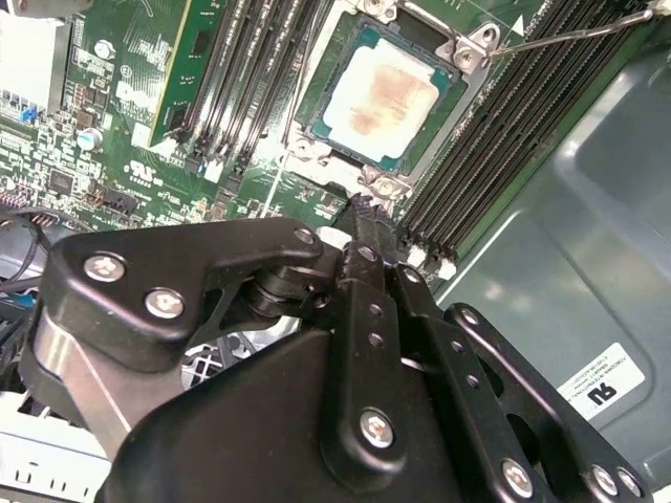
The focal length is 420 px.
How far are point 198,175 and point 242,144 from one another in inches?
1.25

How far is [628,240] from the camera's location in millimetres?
155

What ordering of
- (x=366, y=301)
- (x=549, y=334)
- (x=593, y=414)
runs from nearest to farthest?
(x=366, y=301)
(x=593, y=414)
(x=549, y=334)

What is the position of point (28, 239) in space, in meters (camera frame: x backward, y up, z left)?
(-0.247, 0.006, 0.183)

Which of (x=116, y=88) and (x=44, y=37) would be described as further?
(x=116, y=88)

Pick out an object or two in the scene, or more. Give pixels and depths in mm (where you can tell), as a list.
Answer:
- thin wire locking lever [568,36]
- cpu [379,96]: 188 mm

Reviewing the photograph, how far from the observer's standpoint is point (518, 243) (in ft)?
0.691

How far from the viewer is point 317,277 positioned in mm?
114

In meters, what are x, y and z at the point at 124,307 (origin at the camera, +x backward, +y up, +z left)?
(-0.064, -0.009, 0.032)

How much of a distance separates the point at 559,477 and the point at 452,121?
0.159 metres

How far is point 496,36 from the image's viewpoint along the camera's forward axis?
17.8 cm

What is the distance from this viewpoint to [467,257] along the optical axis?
0.244 m

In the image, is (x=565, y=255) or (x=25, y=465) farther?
(x=25, y=465)

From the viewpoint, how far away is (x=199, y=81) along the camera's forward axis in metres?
0.184

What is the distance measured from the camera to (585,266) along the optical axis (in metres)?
0.167

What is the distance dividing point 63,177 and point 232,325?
0.578 feet

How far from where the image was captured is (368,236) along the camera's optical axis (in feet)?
0.464

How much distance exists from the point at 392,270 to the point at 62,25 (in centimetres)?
17.3
